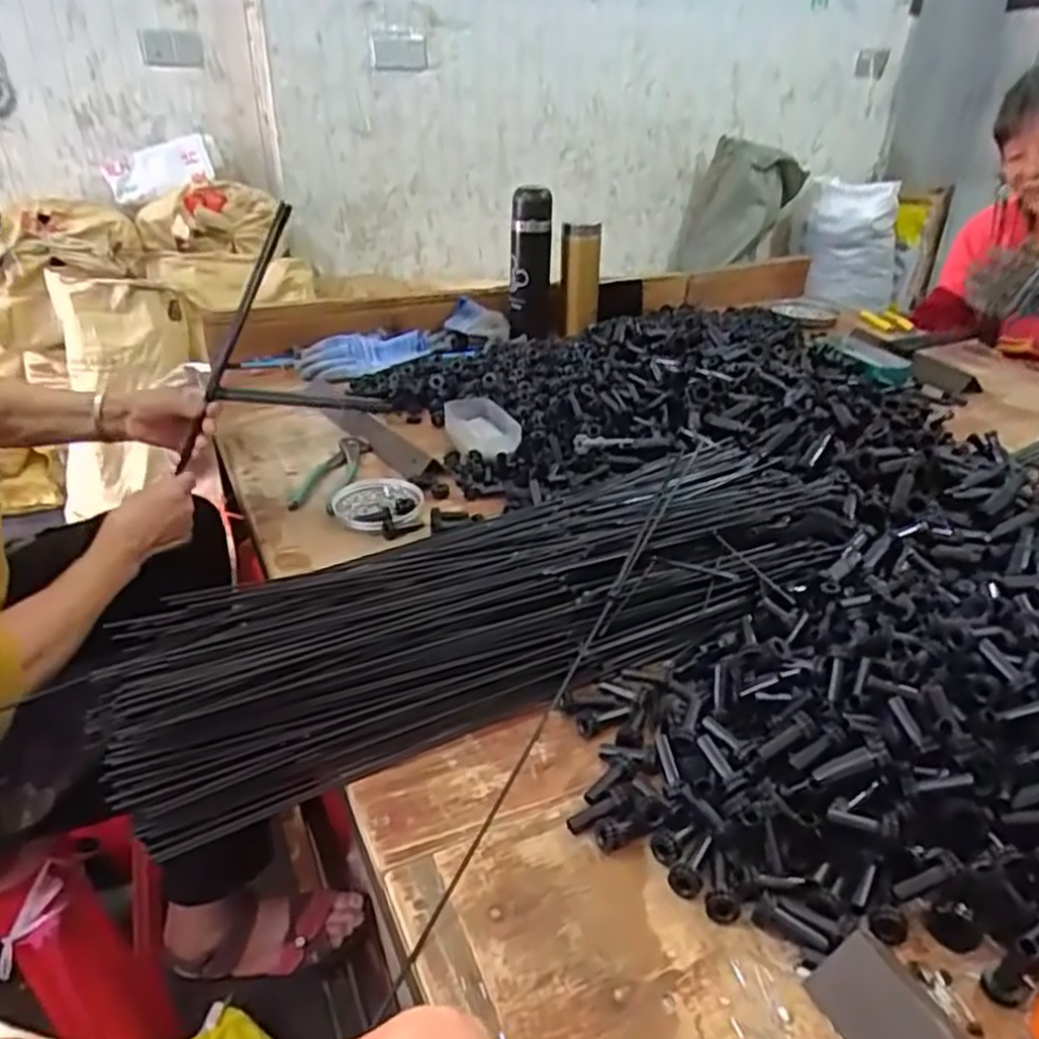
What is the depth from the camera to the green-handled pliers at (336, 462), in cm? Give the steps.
Edge pixels: (360, 439), (293, 511)
True span across the view ~ 10.8 cm
Span in pixels = sqrt((360 - 293)**2 + (511 - 439)**2) = 98 px
Focal length ~ 780 px
Depth = focal length * true span / span in pixels = 780 * 10.8 / 98 = 86.0 cm
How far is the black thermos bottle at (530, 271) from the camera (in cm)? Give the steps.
Edge pixels: (533, 185), (528, 338)
True span across the view ~ 24.3 cm
Span in pixels = sqrt((533 - 528)**2 + (338 - 185)**2) = 153 px
Depth = focal length * true span / span in pixels = 780 * 24.3 / 153 = 123.9 cm
